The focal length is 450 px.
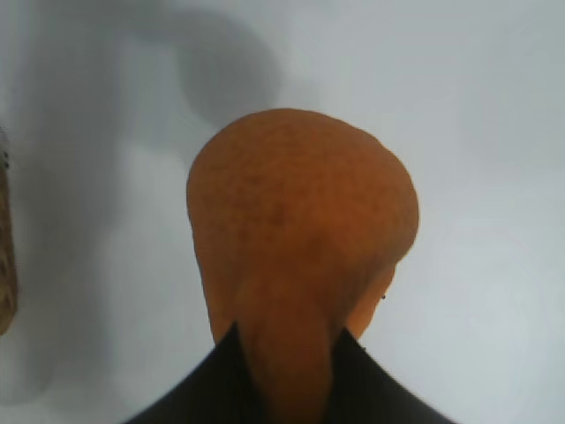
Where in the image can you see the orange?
(300, 230)

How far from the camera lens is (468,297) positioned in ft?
0.888

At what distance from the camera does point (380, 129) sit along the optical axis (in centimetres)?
26.4

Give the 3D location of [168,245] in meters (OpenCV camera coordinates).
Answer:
(-0.075, 0.027, 0.290)

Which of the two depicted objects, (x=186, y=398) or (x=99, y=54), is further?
(x=99, y=54)

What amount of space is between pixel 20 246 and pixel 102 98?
112mm

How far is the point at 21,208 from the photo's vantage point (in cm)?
29.6

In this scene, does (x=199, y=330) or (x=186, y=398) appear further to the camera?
(x=199, y=330)

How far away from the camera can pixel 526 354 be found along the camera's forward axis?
0.888ft

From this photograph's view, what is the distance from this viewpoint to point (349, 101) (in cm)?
26.4

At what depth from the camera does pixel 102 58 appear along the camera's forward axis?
27.8 centimetres

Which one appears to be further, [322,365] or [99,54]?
[99,54]

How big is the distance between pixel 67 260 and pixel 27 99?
0.345 ft

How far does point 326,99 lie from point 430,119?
0.199 ft

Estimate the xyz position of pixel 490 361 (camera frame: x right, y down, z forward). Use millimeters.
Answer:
(123, 96, 274)

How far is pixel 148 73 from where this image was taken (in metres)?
0.276

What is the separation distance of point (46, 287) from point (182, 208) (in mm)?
110

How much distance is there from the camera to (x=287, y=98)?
268mm
